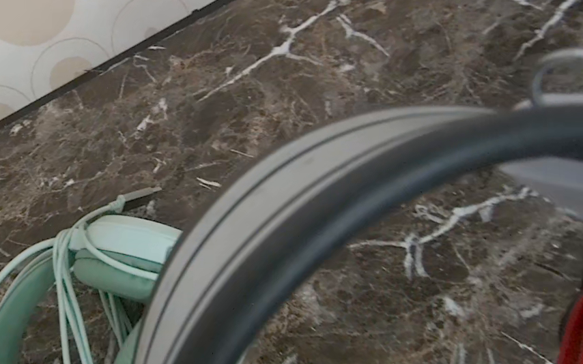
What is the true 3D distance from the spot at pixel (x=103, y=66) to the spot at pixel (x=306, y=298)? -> 34.5 centimetres.
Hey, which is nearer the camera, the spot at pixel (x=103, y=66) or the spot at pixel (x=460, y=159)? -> The spot at pixel (x=460, y=159).
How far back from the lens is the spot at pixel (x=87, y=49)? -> 50.4 centimetres.
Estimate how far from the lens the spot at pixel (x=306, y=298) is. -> 37.8 centimetres.
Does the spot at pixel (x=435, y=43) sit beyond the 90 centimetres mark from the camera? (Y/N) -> N.
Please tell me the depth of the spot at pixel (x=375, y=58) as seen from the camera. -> 48.0 centimetres.
